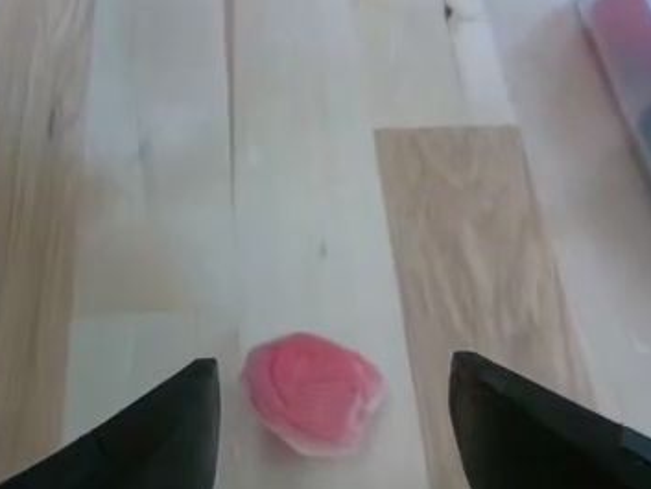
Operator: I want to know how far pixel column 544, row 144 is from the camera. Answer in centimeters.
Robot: About 19.3 centimeters from the camera.
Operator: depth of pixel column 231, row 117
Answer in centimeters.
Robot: About 18.5 centimeters from the camera.
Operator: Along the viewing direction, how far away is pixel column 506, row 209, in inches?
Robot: The camera is 7.1 inches from pixel column 506, row 209.
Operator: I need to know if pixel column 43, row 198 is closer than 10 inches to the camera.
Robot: yes
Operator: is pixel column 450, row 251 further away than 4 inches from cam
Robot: yes
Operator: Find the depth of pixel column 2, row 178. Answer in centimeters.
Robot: Approximately 16.6 centimeters.
